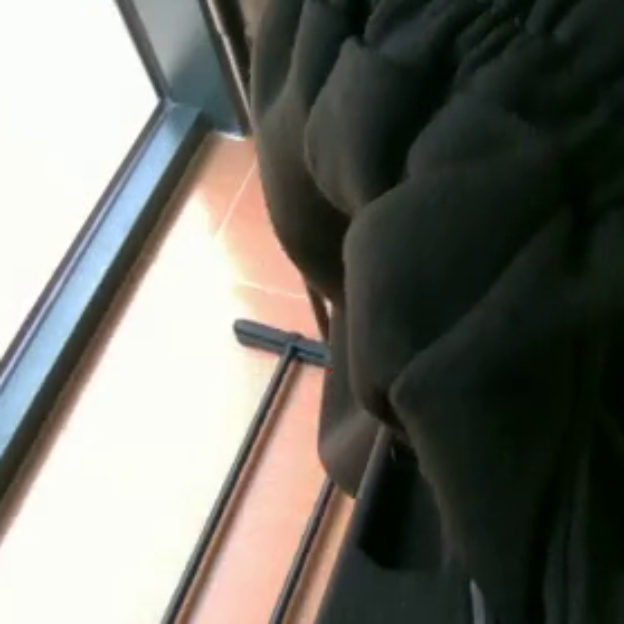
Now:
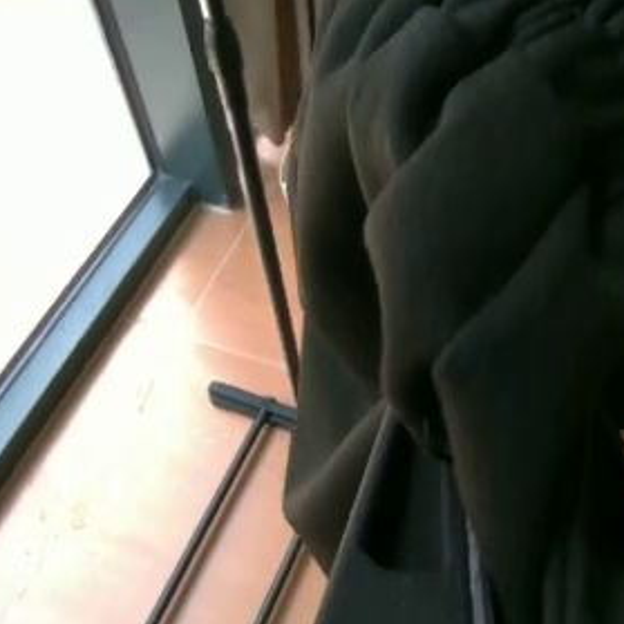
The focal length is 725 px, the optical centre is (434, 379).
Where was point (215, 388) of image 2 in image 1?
[240, 325]
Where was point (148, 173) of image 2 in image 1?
[156, 101]
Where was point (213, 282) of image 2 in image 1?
[231, 214]
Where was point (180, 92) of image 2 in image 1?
[180, 14]
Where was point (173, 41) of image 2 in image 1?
out of view
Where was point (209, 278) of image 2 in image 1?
[226, 210]
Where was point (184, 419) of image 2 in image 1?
[211, 359]
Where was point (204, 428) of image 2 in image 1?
[232, 365]
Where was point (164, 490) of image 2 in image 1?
[196, 432]
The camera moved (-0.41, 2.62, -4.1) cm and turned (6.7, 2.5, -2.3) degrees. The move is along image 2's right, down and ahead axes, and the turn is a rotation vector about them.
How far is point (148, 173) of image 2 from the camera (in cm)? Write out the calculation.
Match in image 1: (156, 101)
Lens distortion: small
With the camera's turn undone = (156, 101) rotated by (-6.7, -2.5, 2.3) degrees = (140, 179)
Disparity in x = 140 - 148 = -8 px, too small to triangulate
Estimated depth: about 170.0 cm
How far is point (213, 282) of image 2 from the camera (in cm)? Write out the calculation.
Match in image 1: (231, 214)
Lens distortion: small
With the camera's turn undone = (231, 214) rotated by (-6.7, -2.5, 2.3) degrees = (206, 291)
Disparity in y = 291 - 282 = 9 px, too small to triangulate
Estimated depth: about 159.3 cm
